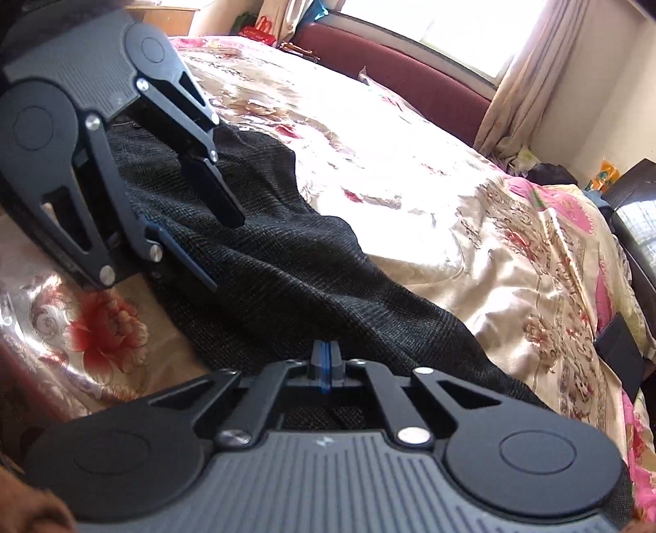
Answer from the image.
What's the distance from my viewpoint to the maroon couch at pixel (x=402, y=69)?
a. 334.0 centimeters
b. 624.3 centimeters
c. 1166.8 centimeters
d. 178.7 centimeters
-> d
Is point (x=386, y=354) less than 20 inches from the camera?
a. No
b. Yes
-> b
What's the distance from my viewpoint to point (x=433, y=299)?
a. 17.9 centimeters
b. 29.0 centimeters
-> b
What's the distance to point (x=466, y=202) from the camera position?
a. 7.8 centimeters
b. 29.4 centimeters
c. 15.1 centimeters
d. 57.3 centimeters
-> d
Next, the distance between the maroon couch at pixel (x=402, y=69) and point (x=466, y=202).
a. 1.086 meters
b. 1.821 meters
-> b
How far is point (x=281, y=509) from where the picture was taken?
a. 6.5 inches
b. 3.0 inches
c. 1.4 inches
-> c
